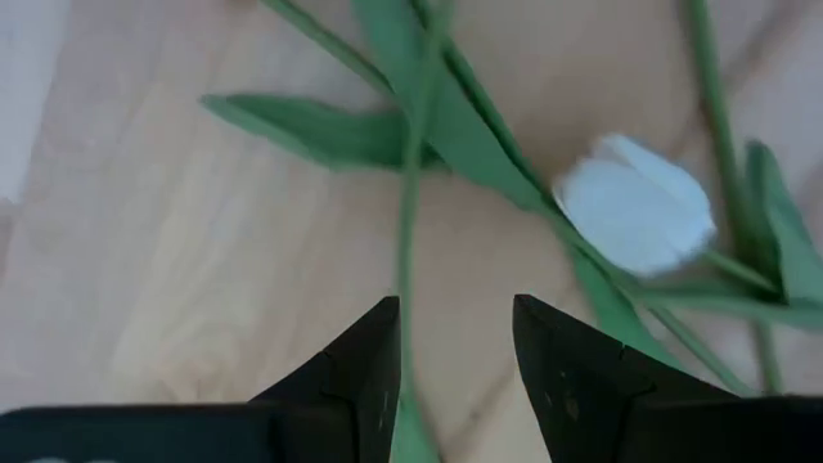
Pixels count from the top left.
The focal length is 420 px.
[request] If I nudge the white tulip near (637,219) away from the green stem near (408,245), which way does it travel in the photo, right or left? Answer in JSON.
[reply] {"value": "right"}
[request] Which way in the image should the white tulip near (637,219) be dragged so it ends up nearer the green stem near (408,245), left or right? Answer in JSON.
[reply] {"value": "left"}
